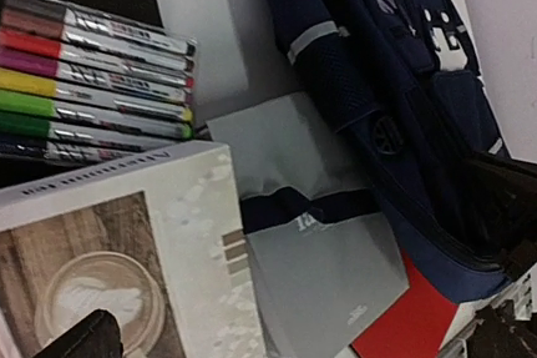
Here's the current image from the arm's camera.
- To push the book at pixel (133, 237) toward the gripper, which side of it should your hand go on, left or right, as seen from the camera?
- left
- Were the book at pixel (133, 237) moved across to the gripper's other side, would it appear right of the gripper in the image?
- yes
